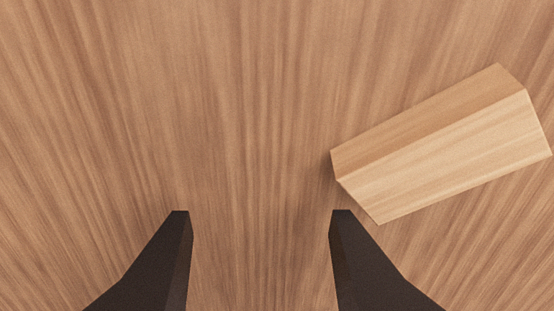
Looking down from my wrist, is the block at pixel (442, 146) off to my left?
No.

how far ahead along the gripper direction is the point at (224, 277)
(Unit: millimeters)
Approximately 14 millimeters.

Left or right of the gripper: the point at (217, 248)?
For the point at (217, 248), it's left.

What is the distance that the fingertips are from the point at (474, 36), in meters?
Close to 0.08 meters.

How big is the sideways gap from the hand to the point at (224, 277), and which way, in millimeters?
Just about 16 millimeters left.

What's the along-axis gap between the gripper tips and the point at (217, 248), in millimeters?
15 millimeters along the approach axis.

